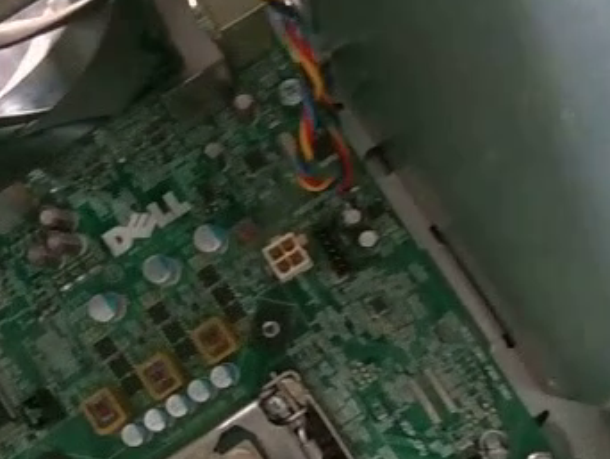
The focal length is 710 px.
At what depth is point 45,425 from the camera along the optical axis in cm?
20.4

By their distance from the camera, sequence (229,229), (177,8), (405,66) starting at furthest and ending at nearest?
1. (229,229)
2. (177,8)
3. (405,66)

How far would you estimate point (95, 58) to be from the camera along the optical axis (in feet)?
0.503

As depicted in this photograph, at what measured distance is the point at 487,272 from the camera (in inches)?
7.72

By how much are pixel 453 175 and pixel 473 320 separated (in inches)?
2.19

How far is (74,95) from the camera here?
15.9 cm

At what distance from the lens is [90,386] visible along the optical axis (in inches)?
8.10

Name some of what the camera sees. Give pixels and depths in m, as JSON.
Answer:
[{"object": "case wall", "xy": [573, 129], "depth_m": 0.103}, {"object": "green motherboard", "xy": [129, 327], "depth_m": 0.208}, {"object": "lever", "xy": [309, 438], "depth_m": 0.198}]

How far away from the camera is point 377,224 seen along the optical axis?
0.211 meters

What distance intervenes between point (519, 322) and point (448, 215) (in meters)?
0.036

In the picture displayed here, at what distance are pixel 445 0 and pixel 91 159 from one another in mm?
132

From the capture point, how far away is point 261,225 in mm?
212

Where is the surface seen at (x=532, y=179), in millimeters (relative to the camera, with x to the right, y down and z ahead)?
(41, -9, 127)

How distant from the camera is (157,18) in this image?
5.60 inches

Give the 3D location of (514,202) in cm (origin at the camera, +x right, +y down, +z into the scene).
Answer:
(4.2, -0.5, 14.1)

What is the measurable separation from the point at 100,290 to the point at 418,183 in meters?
0.099

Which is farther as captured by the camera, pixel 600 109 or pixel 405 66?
pixel 405 66
